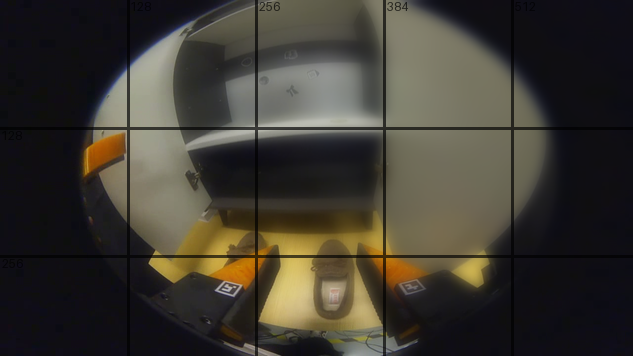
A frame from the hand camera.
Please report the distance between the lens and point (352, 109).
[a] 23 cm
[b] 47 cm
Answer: b
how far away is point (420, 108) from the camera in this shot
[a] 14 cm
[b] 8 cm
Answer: a
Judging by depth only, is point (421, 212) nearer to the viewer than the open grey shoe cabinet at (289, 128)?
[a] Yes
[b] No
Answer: a
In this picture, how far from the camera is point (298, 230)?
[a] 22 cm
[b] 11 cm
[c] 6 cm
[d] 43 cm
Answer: d
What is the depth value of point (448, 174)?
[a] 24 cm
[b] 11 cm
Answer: b
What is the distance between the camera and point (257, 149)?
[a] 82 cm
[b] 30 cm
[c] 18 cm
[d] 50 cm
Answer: d
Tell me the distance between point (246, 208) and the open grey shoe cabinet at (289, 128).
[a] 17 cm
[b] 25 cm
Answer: b
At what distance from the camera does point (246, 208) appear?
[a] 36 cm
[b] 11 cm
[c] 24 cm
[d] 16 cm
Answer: a
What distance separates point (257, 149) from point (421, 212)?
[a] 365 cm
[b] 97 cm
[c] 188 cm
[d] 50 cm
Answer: d
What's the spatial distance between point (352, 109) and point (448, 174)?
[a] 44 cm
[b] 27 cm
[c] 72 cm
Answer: a
